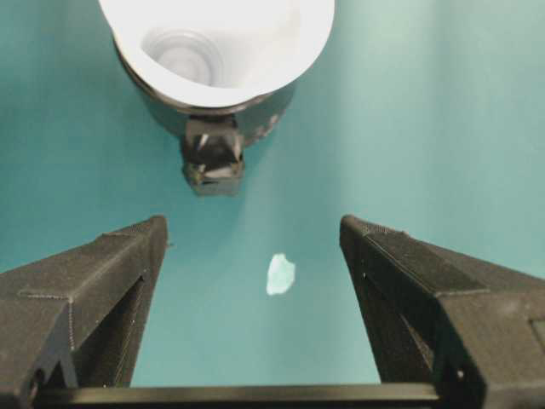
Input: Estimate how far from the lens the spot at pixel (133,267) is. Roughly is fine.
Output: 13 centimetres
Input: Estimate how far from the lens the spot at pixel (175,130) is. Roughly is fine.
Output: 23 centimetres
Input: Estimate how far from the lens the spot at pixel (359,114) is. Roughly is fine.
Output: 25 centimetres
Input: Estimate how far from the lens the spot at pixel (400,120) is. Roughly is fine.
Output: 25 centimetres
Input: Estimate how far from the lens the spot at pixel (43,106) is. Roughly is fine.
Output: 25 centimetres
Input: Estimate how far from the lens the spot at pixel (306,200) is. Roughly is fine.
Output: 24 centimetres
